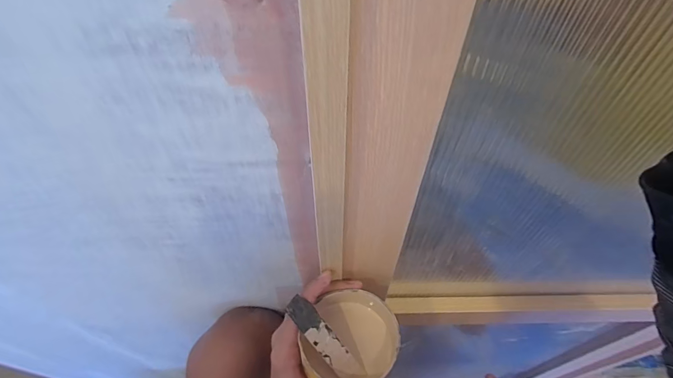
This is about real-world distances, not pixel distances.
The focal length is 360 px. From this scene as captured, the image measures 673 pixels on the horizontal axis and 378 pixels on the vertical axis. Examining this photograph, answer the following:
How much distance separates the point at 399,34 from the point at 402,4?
0.042 feet

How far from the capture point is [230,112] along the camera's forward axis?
208mm

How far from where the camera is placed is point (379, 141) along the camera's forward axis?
21.5 centimetres

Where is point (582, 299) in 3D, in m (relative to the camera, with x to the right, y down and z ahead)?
(0.325, 0.146, 0.473)

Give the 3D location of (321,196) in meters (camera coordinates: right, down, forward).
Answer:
(-0.009, 0.005, 0.233)

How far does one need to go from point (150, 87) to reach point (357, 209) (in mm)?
154

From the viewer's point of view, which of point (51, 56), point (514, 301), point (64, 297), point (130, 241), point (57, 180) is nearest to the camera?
point (51, 56)

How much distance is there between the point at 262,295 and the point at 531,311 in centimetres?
35.2

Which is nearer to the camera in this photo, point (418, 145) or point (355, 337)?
point (418, 145)

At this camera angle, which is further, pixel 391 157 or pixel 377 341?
pixel 377 341

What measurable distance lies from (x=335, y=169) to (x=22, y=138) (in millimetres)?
191

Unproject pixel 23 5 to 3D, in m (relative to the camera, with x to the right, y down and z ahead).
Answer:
(-0.136, -0.080, 0.161)

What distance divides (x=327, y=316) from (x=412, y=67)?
0.253 m

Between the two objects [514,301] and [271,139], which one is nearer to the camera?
[271,139]

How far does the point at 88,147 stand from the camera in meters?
0.228

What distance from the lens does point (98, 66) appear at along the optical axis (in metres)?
0.183

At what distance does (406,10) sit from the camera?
0.503 feet

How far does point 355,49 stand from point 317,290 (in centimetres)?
20.9

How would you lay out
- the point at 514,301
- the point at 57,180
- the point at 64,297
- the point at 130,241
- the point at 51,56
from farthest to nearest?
the point at 514,301 > the point at 64,297 > the point at 130,241 > the point at 57,180 > the point at 51,56

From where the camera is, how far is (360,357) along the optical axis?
1.073ft

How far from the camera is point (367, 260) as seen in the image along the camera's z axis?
34.0 cm

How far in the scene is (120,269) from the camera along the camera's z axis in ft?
1.207

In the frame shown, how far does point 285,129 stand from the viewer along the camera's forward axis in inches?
8.55
